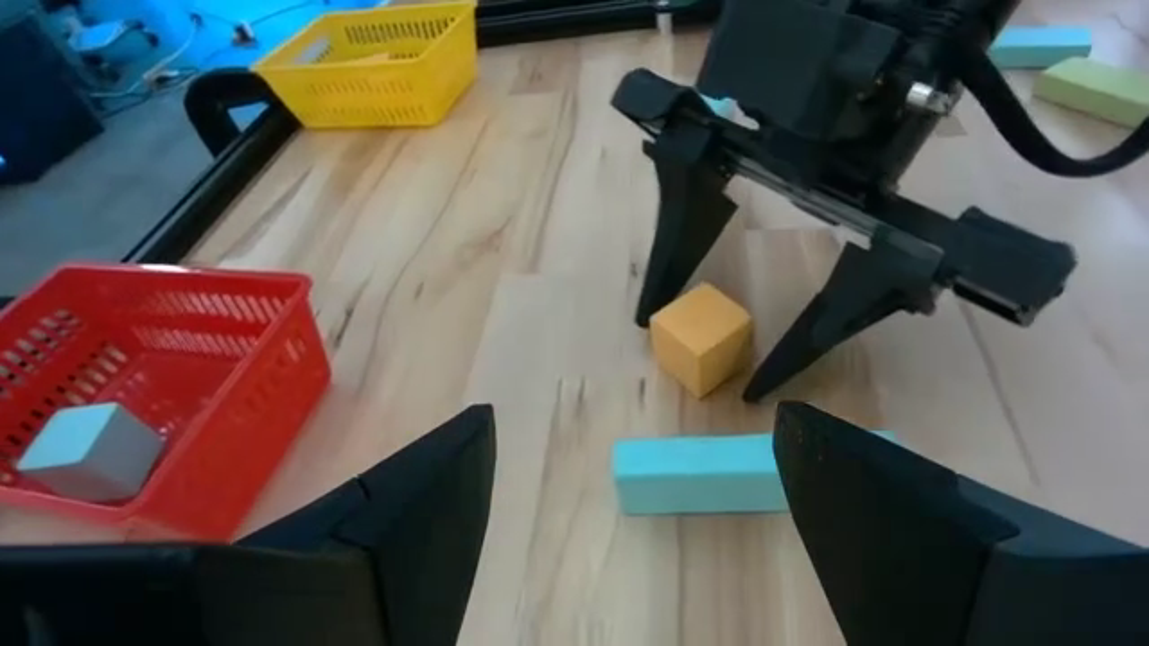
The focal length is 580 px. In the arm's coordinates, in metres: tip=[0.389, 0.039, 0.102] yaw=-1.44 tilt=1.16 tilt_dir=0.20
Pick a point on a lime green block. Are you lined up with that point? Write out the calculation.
Lime green block: at (1099, 88)
Spot straight below the gripper: (664, 635)
Error right in the image ≈ 0.273 m
Error up in the image ≈ 0.265 m
Image right, in the arm's axes = (cos(yaw), sin(yaw)) = (cos(-1.44), sin(-1.44)) = (0.130, -0.991)
Image up, in the arm's axes = (-sin(yaw), cos(yaw)) = (0.991, 0.130)
Move = error right × image right + error up × image up = 0.273 × (0.130, -0.991) + 0.265 × (0.991, 0.130) = (0.298, -0.236) m
New position = tip + move = (0.389, 0.039) + (0.298, -0.236) = (0.687, -0.197) m
Length of the move = √(0.298² + (-0.236)²) = 0.380 m
Lined up (within 0.02 m)? 0.380 ≥ 0.02, so no
